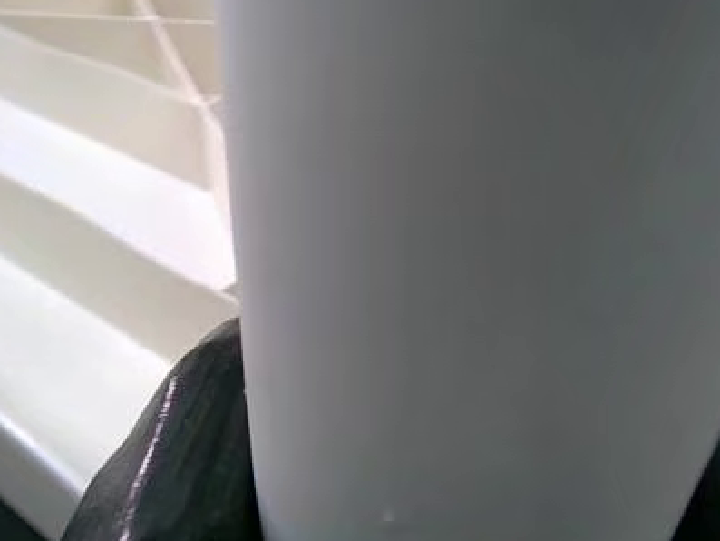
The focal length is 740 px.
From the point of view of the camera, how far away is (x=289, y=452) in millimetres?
57

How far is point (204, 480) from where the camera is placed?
0.192 feet

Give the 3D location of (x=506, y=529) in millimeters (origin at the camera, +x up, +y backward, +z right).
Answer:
(-19, -54, 11)

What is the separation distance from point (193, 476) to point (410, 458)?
1.8 cm

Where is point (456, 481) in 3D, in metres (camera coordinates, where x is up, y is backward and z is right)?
(-0.015, -0.053, 0.007)

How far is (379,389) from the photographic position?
5.1 cm

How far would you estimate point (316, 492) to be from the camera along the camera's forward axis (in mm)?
57

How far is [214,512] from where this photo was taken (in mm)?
57

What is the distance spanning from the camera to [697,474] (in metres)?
0.058

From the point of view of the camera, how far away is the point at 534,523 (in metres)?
0.054

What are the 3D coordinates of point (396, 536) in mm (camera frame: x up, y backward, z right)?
(-20, -55, 3)

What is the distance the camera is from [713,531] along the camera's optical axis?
5.8cm

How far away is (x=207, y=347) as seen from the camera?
7.0 centimetres

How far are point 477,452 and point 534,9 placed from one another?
0.029m
